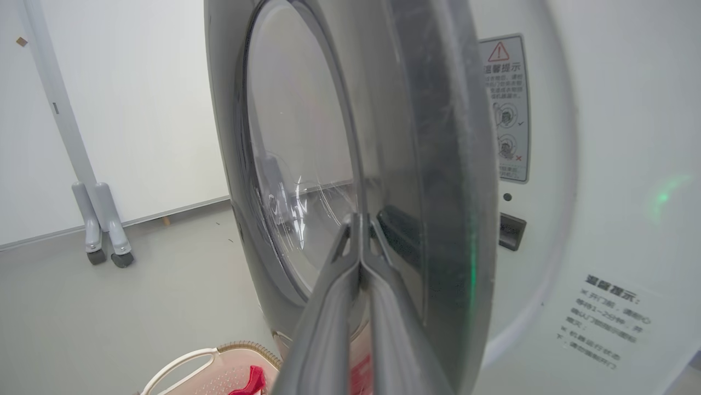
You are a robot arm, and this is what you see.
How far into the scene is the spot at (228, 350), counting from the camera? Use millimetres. Looks like 435 millimetres.
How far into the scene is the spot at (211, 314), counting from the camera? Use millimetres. Looks like 651 millimetres.
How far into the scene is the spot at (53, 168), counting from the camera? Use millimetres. Looks like 846 millimetres.
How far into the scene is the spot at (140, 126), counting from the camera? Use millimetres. Looks like 920 millimetres.
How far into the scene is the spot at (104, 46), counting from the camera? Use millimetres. Looks like 790 millimetres.
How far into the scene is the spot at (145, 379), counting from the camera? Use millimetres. Looks like 505 millimetres.
